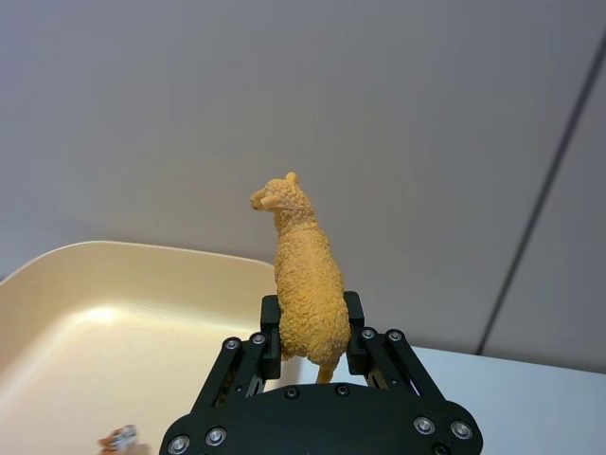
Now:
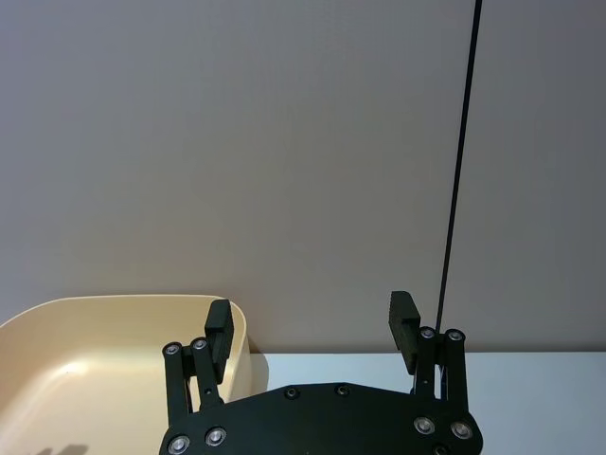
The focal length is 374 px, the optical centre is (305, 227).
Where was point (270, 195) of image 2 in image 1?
[342, 160]
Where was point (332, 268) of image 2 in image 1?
[392, 250]
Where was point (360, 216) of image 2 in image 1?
[436, 197]
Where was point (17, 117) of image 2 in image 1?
[82, 33]
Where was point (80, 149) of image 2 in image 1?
[144, 79]
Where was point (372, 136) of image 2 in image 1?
[472, 108]
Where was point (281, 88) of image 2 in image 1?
[383, 39]
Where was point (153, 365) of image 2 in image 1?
[183, 325]
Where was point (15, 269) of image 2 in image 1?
[53, 203]
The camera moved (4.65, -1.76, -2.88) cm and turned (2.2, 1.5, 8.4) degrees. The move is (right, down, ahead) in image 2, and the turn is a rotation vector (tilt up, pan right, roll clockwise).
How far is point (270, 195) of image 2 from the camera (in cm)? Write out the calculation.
In image 1: (342, 160)
Lens distortion: small
Without the rotation = (342, 160) rotated by (-2.2, -1.5, -8.4) degrees = (323, 171)
Disparity in x = 323 - 270 = 53 px
Pixels from centre = 323 - 305 = 18 px
Depth = (focal length * move right - pixels from centre * move ahead) / disparity = (374 * 4.65 - 18 * (-2.88)) / 53 = (1739.1 - (-51.84)) / 53 = 1790.94 / 53 = 33.8 cm
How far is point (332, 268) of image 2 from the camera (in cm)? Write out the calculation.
In image 1: (392, 250)
Lens distortion: small
Without the rotation = (392, 250) rotated by (-2.2, -1.5, -8.4) degrees = (385, 252)
Disparity in x = 385 - 332 = 53 px
Pixels from centre = 385 - 305 = 80 px
Depth = (focal length * move right - pixels from centre * move ahead) / disparity = (374 * 4.65 - 80 * (-2.88)) / 53 = (1739.1 - (-230.4)) / 53 = 1969.5 / 53 = 37.2 cm
